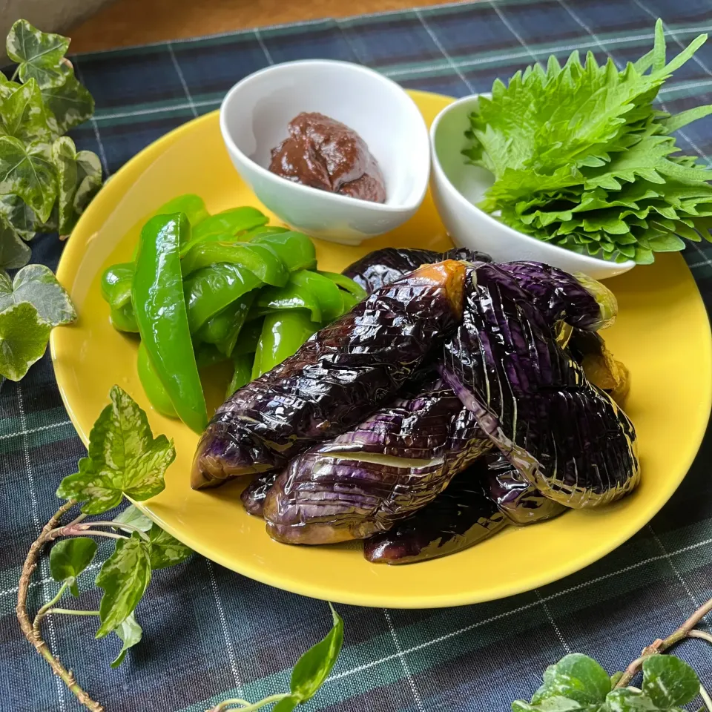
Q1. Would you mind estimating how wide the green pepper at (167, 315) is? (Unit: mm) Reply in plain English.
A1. In reality, the green pepper at (167, 315) is 18 millimetres wide.

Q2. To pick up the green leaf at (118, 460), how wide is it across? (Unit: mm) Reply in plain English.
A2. The width across the green leaf at (118, 460) works out to 37 millimetres.

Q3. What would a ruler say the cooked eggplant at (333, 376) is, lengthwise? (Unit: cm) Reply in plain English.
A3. End to end, the cooked eggplant at (333, 376) spans about 11.8 centimetres.

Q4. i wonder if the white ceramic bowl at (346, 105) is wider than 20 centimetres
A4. no

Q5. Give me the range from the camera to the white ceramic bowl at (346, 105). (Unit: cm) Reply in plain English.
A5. The camera sees the white ceramic bowl at (346, 105) at a depth of 47.3 centimetres.

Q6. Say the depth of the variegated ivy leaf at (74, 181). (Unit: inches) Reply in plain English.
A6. From where the picture was taken, the variegated ivy leaf at (74, 181) is about 16.4 inches away.

